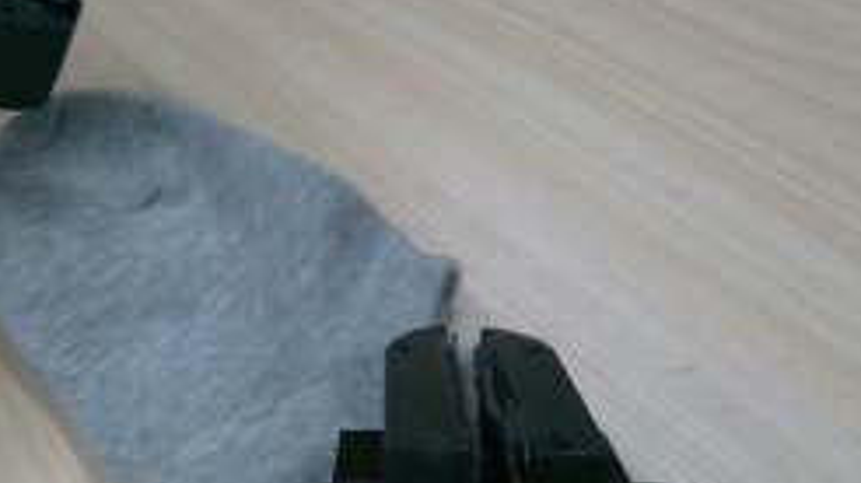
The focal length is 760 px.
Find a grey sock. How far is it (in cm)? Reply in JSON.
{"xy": [204, 285], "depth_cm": 18.2}
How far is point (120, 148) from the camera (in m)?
0.199
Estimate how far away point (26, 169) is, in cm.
19.6
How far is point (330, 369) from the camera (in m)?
0.164
